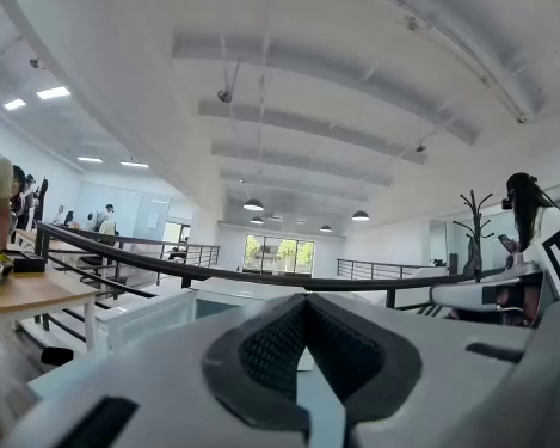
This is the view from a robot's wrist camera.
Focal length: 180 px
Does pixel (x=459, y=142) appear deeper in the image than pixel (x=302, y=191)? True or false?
False.
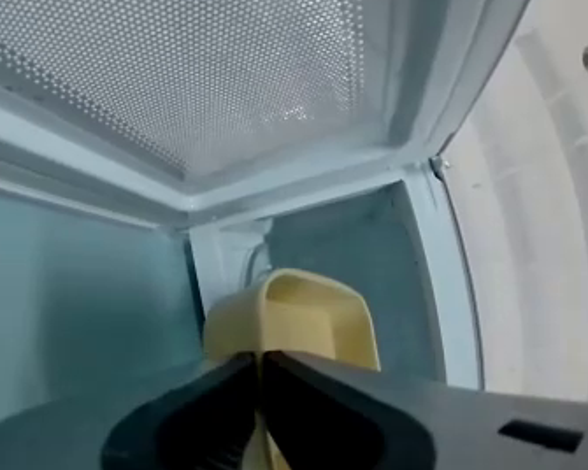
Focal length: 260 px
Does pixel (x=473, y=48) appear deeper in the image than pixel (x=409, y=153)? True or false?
False.
